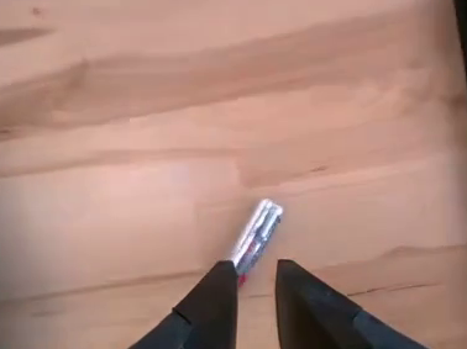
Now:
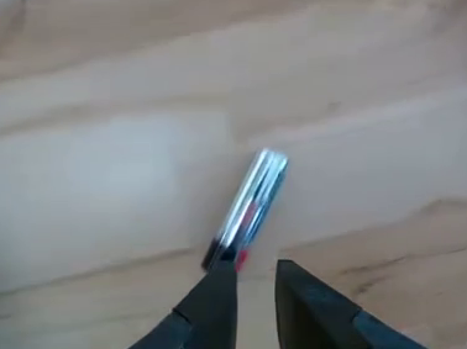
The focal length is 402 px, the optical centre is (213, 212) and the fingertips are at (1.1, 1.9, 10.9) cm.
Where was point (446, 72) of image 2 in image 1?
[415, 146]
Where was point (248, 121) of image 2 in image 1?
[253, 172]
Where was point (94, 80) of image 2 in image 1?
[134, 132]
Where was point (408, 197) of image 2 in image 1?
[377, 243]
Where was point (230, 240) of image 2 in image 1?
[234, 266]
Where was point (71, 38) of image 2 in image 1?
[118, 98]
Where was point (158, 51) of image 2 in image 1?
[186, 113]
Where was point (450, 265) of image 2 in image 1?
[407, 298]
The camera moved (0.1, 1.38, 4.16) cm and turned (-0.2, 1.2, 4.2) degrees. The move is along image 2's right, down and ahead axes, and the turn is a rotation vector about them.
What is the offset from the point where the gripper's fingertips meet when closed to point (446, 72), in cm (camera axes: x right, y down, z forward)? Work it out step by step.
In image 1: (415, 146)
Lens distortion: small
Corrected for the turn = (415, 146) rotated by (0.2, -1.2, -4.2) degrees = (399, 131)
Shift in y = 131 − 72 = 59 px
Pixels from centre = 131 − 212 = -81 px
Depth = (focal length × move down − pixels from centre × move ahead) / shift = (402 × 1.38 − (-81) × 4.16) / 59 = (554.76 − (-336.96)) / 59 = 891.72 / 59 = 15.1 cm
Right of the camera ≈ 8.9 cm
Down from the camera ≈ -5.4 cm
From the fingertips = (right, down, depth) − fingertips = (8.9, -5.4, 15.1) − (1.1, 1.9, 10.9) = (7.8, -7.3, 4.2) cm
Between the fingers? no
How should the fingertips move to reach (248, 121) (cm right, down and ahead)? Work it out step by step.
In image 1: (253, 172)
Lens distortion: small
Corrected for the turn = (253, 172) rotated by (0.2, -1.2, -4.2) degrees = (241, 168)
Shift in y = 168 − 121 = 47 px
Pixels from centre = 168 − 212 = -44 px
Depth = (focal length × move down − pixels from centre × move ahead) / shift = (402 × 1.38 − (-44) × 4.16) / 47 = (554.76 − (-183.04)) / 47 = 737.8 / 47 = 15.7 cm
Right of the camera = (x − centre x) × depth / focal length = (248 − 213) × 15.7 / 402 = 1.4 cm
Down from the camera = (y − centre y) × depth / focal length = (121 − 212) × 15.7 / 402 = -3.6 cm
From the fingertips = (right, down, depth) − fingertips = (1.4, -3.6, 15.7) − (1.1, 1.9, 10.9) = (0.3, -5.5, 4.8) cm
Between the fingers? no
